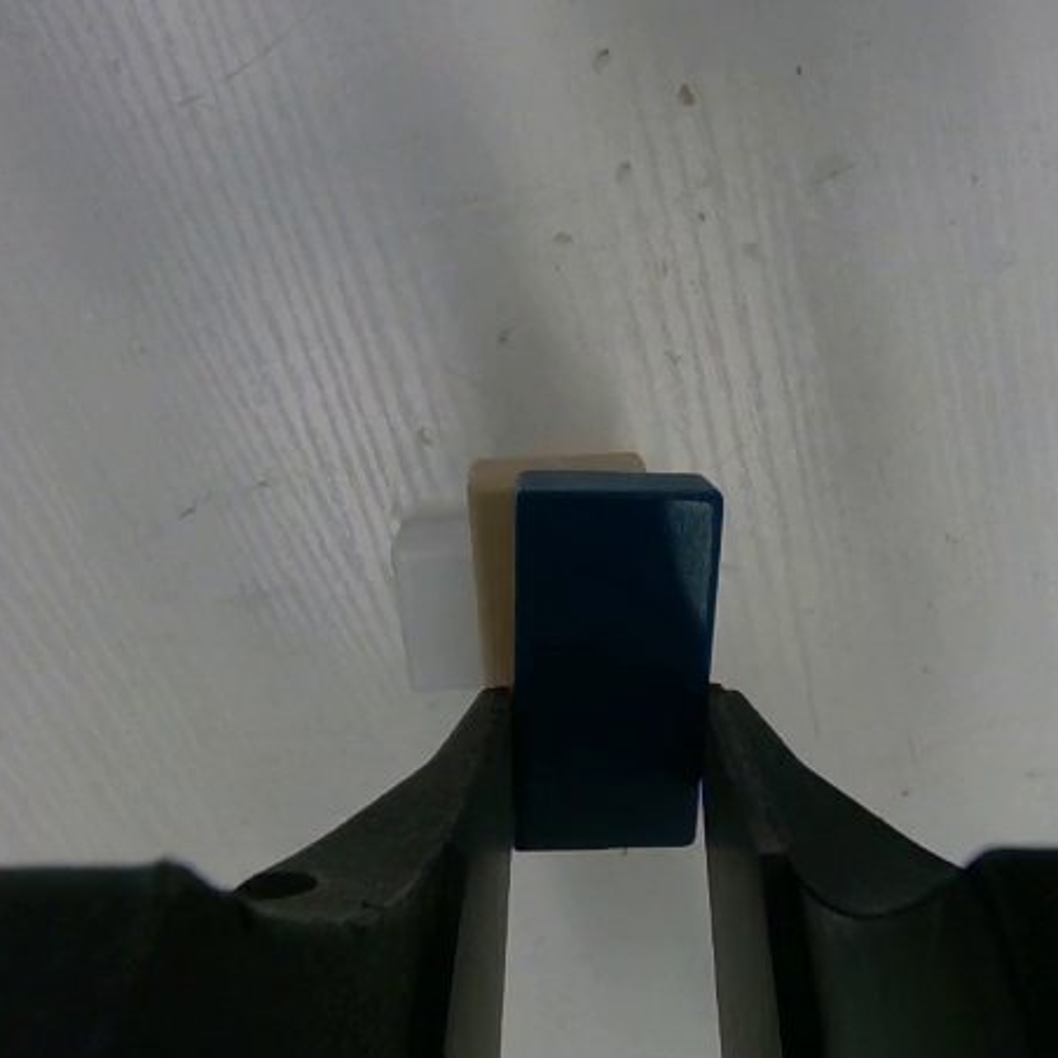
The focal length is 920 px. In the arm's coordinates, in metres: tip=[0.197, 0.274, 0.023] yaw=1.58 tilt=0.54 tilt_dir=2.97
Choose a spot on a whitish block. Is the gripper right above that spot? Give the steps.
Whitish block: at (434, 605)
Where the gripper would land: (618, 687)
Offset right in the picture ≈ -0.032 m
Offset up in the picture ≈ 0.002 m
Picture right, in the arm's axes = (cos(yaw), sin(yaw)) = (cos(1.58), sin(1.58)) = (-0.009, 1.000)
Picture up, in the arm's axes = (-sin(yaw), cos(yaw)) = (-1.000, -0.009)
Move = offset right · picture right + offset up · picture up = -0.032 · (-0.009, 1.000) + 0.002 · (-1.000, -0.009) = (-0.002, -0.032) m
Goal = tip + move = (0.197, 0.274) + (-0.002, -0.032) = (0.195, 0.242) m
Distance to move = √((-0.002)² + (-0.032)²) = 0.032 m
Lined up (within 0.02 m)? 0.032 ≥ 0.02, so no
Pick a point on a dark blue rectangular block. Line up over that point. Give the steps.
Dark blue rectangular block: at (609, 642)
Where the gripper would land: (618, 687)
Offset right in the picture ≈ -0.002 m
Offset up in the picture ≈ 0.013 m
Picture right, in the arm's axes = (cos(yaw), sin(yaw)) = (cos(1.58), sin(1.58)) = (-0.009, 1.000)
Picture up, in the arm's axes = (-sin(yaw), cos(yaw)) = (-1.000, -0.009)
Move = offset right · picture right + offset up · picture up = -0.002 · (-0.009, 1.000) + 0.013 · (-1.000, -0.009) = (-0.013, -0.002) m
Goal = tip + move = (0.197, 0.274) + (-0.013, -0.002) = (0.184, 0.272) m
Distance to move = √((-0.013)² + (-0.002)²) = 0.013 m
Lined up already (within 0.02 m)? 0.013 < 0.02, so yes
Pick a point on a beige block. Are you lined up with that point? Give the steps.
Beige block: at (495, 551)
Where the gripper would land: (618, 687)
Offset right in the picture ≈ -0.019 m
Offset up in the picture ≈ 0.023 m
Picture right, in the arm's axes = (cos(yaw), sin(yaw)) = (cos(1.58), sin(1.58)) = (-0.009, 1.000)
Picture up, in the arm's axes = (-sin(yaw), cos(yaw)) = (-1.000, -0.009)
Move = offset right · picture right + offset up · picture up = -0.019 · (-0.009, 1.000) + 0.023 · (-1.000, -0.009) = (-0.023, -0.019) m
Goal = tip + move = (0.197, 0.274) + (-0.023, -0.019) = (0.174, 0.255) m
Distance to move = √((-0.023)² + (-0.019)²) = 0.030 m
Lined up (within 0.02 m)? 0.030 ≥ 0.02, so no
